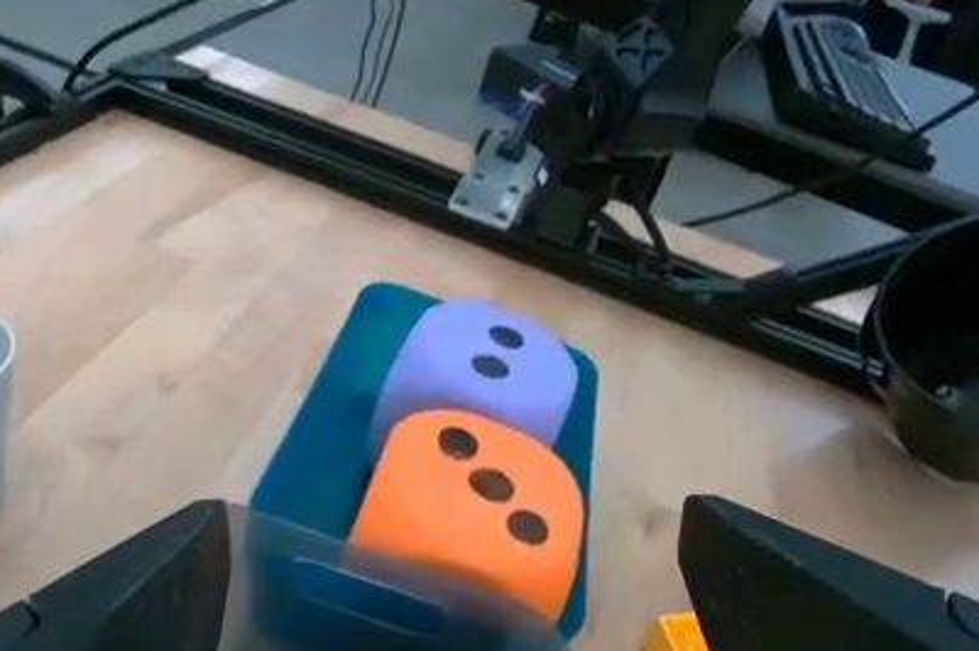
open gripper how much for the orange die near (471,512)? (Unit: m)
0.077
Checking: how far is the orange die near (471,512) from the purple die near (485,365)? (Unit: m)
0.087
